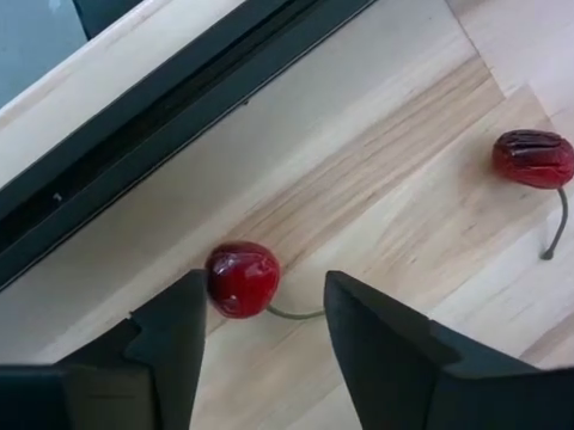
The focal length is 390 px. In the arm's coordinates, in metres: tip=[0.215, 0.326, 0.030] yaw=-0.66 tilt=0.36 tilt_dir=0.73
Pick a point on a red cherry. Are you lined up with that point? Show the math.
Red cherry: at (243, 268)
Going straight down, the gripper lands at: (265, 284)
Gap right in the image: about -0.006 m
Gap up in the image: about 0.005 m
Image right, in the arm's axes = (cos(yaw), sin(yaw)) = (cos(-0.66), sin(-0.66)) = (0.790, -0.613)
Image up, in the arm's axes = (-sin(yaw), cos(yaw)) = (0.613, 0.790)
Move = gap right * image right + gap up * image up = -0.006 * (0.790, -0.613) + 0.005 * (0.613, 0.790) = (-0.002, 0.008) m
Target = tip + move = (0.215, 0.326) + (-0.002, 0.008) = (0.213, 0.334) m
Distance to move = sqrt((-0.002)^2 + 0.008^2) = 0.008 m
Lined up (within 0.02 m)? 0.008 < 0.02, so yes
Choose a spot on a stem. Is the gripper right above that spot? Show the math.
Stem: at (548, 255)
Going straight down, the gripper lands at: (265, 284)
Gap right in the image: about 0.108 m
Gap up in the image: about 0.006 m
Image right, in the arm's axes = (cos(yaw), sin(yaw)) = (cos(-0.66), sin(-0.66)) = (0.790, -0.613)
Image up, in the arm's axes = (-sin(yaw), cos(yaw)) = (0.613, 0.790)
Move = gap right * image right + gap up * image up = 0.108 * (0.790, -0.613) + 0.006 * (0.613, 0.790) = (0.089, -0.061) m
Target = tip + move = (0.215, 0.326) + (0.089, -0.061) = (0.304, 0.265) m
Distance to move = sqrt(0.089^2 + (-0.061)^2) = 0.108 m
Lined up (within 0.02 m)? 0.108 >= 0.02, so no
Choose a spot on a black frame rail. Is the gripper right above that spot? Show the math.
Black frame rail: at (1, 239)
Going straight down, the gripper lands at: (265, 284)
Gap right in the image: about -0.072 m
Gap up in the image: about 0.013 m
Image right, in the arm's axes = (cos(yaw), sin(yaw)) = (cos(-0.66), sin(-0.66)) = (0.790, -0.613)
Image up, in the arm's axes = (-sin(yaw), cos(yaw)) = (0.613, 0.790)
Move = gap right * image right + gap up * image up = -0.072 * (0.790, -0.613) + 0.013 * (0.613, 0.790) = (-0.049, 0.054) m
Target = tip + move = (0.215, 0.326) + (-0.049, 0.054) = (0.166, 0.380) m
Distance to move = sqrt((-0.049)^2 + 0.054^2) = 0.073 m
Lined up (within 0.02 m)? 0.073 >= 0.02, so no
